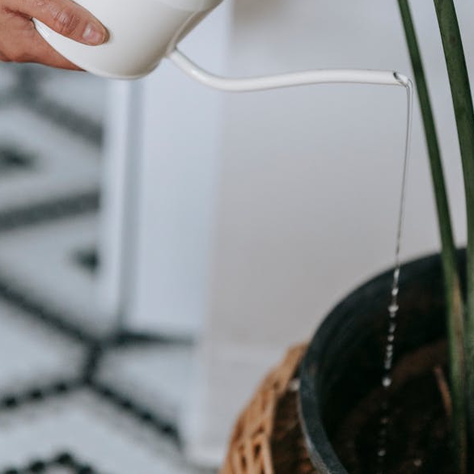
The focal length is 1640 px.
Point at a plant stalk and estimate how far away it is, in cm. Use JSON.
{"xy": [466, 158], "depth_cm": 115.6}
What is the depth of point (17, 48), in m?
1.185
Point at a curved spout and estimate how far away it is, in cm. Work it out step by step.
Location: (288, 78)
Edge pixels: (167, 57), (410, 81)
Size in the image = sqrt((410 - 167)**2 + (81 - 57)**2) = 244 px
True size ~ 16.8 cm
Depth = focal length * true size / size in the image = 1640 * 16.8 / 244 = 112.9 cm
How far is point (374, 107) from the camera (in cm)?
167.9
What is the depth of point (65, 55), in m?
1.141
